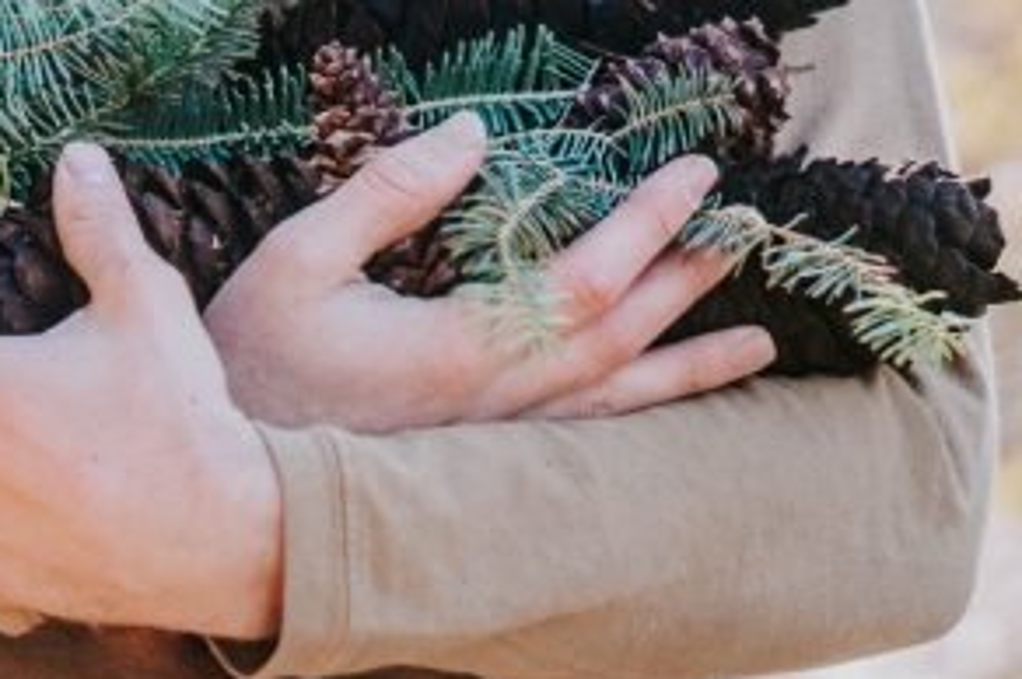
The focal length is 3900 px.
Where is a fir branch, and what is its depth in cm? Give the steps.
Location: (838, 285)
Endpoints: (698, 215), (960, 348)
Apparent size = √((960 − 698)² + (348 − 215)²) = 294 px
Actual size ≈ 8.5 cm
Distance = focal length × actual size / apparent size = 3900 × 8.5 / 294 = 112.8 cm
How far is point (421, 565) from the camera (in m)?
1.142
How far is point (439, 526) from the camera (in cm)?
114.2
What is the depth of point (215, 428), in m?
1.123
